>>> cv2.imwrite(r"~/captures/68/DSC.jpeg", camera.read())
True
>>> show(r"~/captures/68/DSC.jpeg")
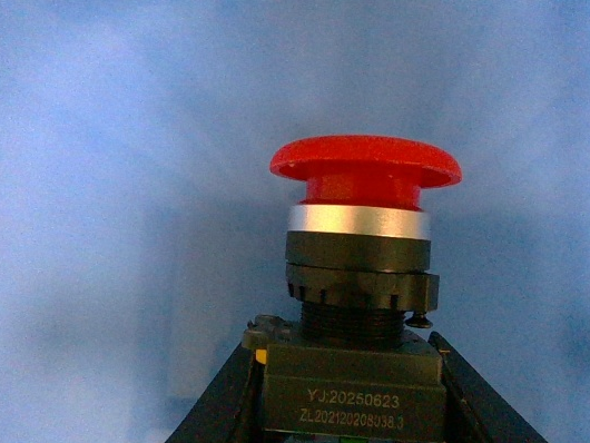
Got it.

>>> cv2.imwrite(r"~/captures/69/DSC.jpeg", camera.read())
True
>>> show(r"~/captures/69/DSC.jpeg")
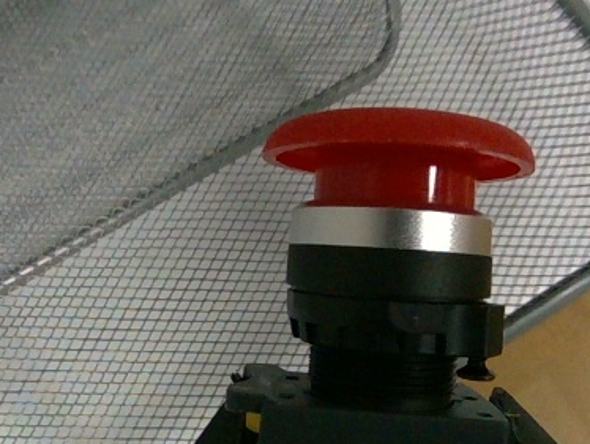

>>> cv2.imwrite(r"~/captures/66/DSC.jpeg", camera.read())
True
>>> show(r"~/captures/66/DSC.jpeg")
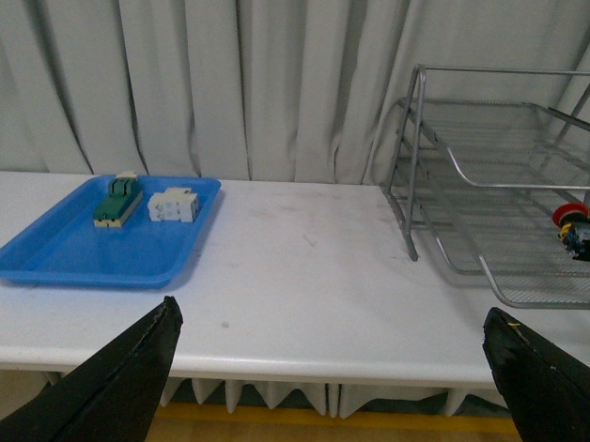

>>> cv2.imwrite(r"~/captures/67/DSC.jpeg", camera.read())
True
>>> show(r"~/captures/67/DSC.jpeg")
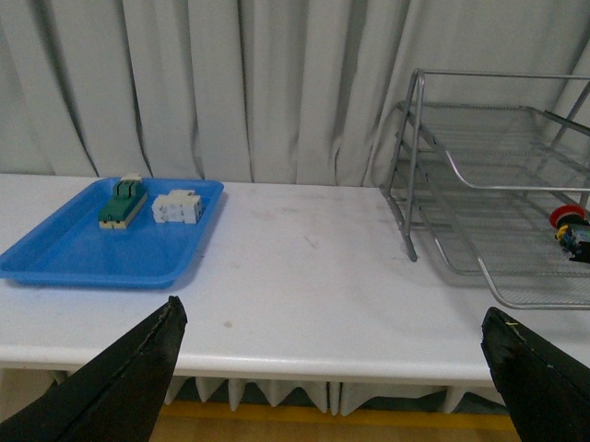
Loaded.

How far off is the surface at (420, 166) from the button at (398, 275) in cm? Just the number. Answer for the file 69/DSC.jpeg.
1.5
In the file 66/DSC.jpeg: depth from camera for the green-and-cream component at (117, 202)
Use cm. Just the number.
66.2
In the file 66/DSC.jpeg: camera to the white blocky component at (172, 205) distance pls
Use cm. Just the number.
65.2
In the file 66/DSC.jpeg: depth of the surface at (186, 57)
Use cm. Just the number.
66.2
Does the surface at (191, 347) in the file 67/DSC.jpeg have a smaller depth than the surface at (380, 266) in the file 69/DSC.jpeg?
no
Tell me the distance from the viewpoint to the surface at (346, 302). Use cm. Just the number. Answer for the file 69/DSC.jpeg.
8.2
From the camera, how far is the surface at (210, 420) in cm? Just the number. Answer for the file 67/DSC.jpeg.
99.5
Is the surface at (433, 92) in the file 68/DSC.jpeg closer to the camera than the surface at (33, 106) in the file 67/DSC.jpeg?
yes
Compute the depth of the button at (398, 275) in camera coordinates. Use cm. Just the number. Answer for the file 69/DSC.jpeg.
8.0
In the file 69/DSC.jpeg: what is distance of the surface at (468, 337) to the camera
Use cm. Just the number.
8.2
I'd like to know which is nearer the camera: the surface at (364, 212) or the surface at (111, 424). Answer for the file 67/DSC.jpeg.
surface at (111, 424)
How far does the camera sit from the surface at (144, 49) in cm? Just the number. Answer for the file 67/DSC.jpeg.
64.4
